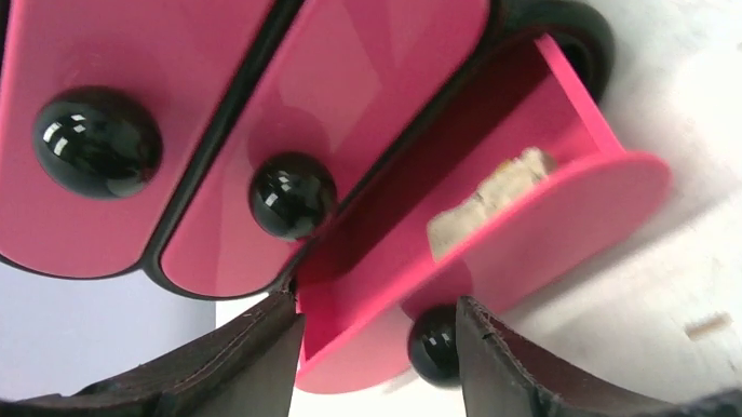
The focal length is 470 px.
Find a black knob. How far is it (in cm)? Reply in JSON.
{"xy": [98, 146], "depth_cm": 12.1}
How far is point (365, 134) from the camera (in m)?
0.161
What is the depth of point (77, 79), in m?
0.121
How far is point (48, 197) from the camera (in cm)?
15.2
